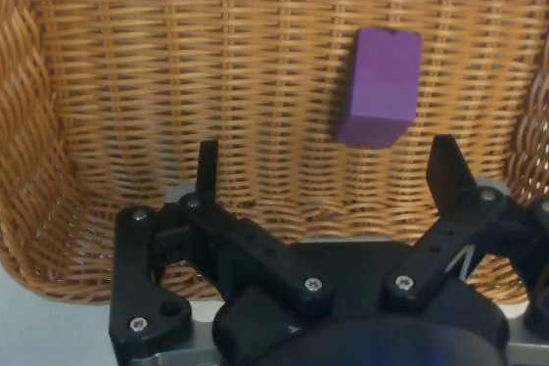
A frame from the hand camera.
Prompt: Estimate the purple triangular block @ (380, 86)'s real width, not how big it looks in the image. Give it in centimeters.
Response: ~3 cm.

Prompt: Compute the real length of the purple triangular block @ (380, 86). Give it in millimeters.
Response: ~60 mm.

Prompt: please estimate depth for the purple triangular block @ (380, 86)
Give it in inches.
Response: ~11 in.

